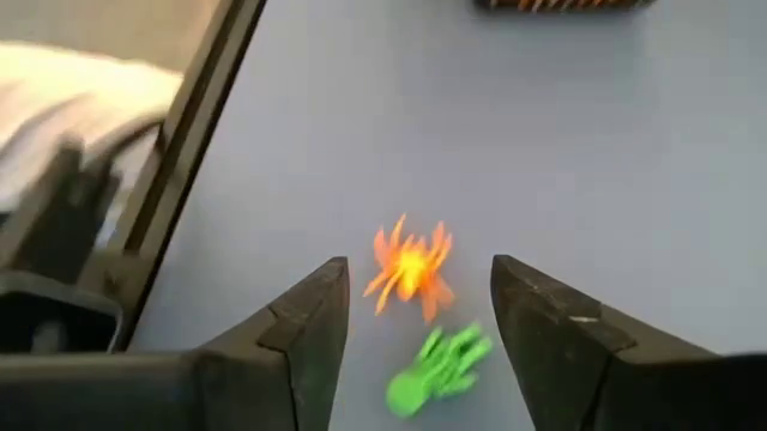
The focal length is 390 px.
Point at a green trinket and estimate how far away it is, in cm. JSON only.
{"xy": [440, 364], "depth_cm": 12.0}
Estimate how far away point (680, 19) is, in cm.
19.4
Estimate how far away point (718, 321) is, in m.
0.136
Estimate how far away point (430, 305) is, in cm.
13.7
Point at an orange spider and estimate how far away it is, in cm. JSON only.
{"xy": [410, 269], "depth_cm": 13.7}
